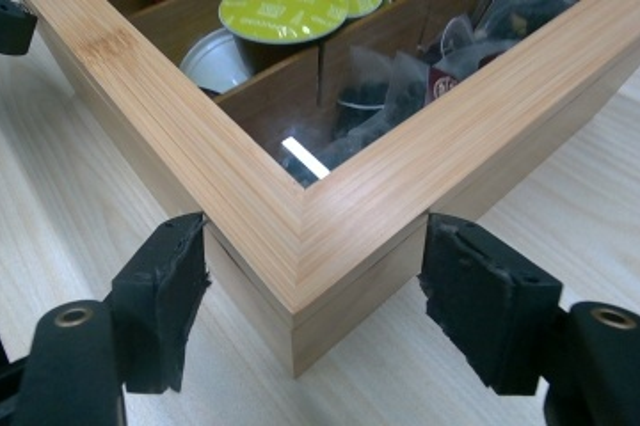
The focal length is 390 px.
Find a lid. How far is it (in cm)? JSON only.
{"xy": [265, 22], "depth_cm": 15.1}
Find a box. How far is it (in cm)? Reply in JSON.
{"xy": [315, 247], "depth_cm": 9.2}
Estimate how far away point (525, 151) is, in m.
0.146
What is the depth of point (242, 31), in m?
0.150
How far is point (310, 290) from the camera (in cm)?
8.7
